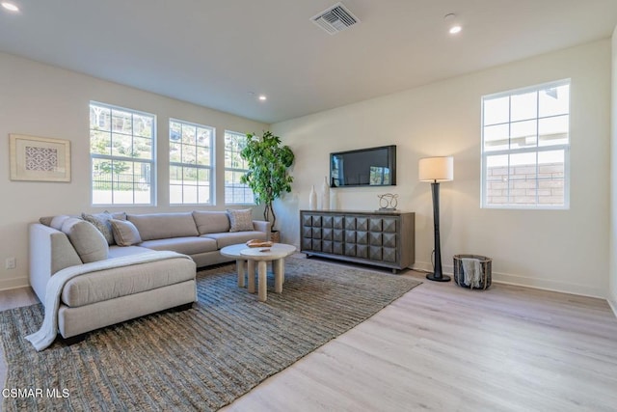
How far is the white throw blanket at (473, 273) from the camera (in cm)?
320.7
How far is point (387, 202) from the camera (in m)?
4.430
